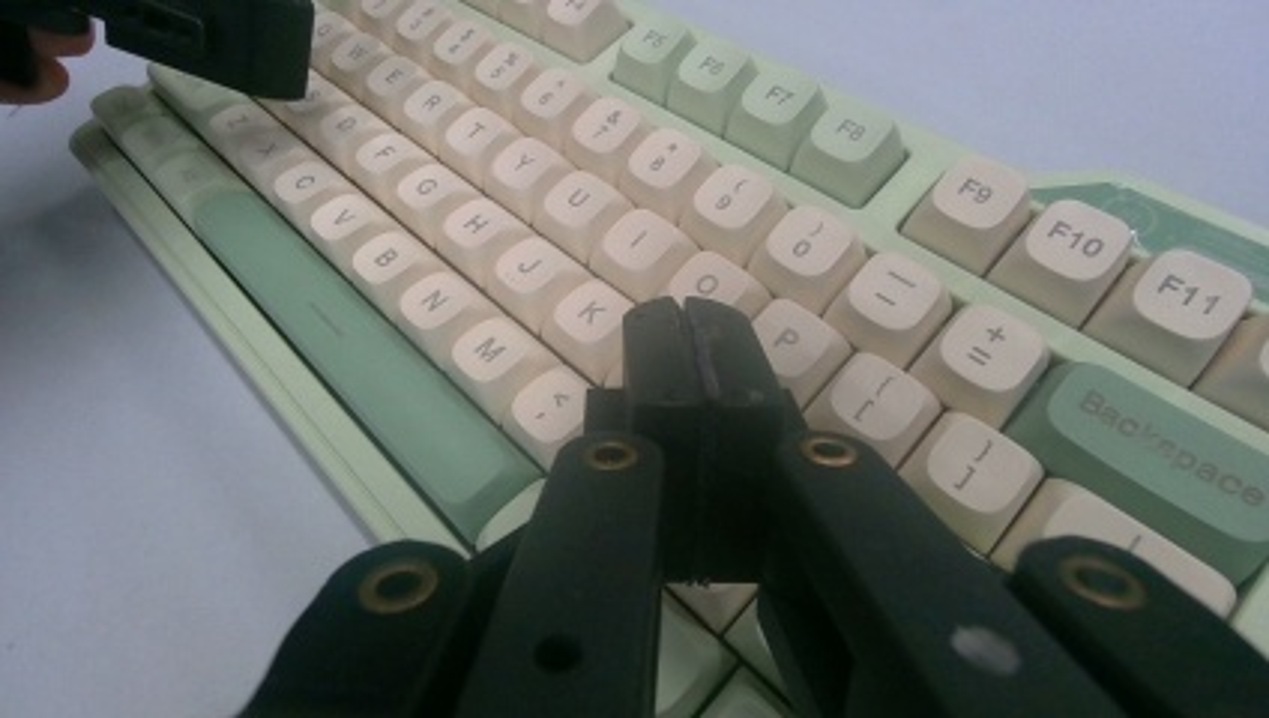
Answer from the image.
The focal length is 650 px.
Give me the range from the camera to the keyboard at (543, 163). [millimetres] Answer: Around 150 mm.
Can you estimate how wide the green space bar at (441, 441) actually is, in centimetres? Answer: Close to 1.7 cm.
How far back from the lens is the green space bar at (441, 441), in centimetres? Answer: Close to 12.1 cm.
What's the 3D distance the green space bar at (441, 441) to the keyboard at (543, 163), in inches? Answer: I'd say 2.7 in.
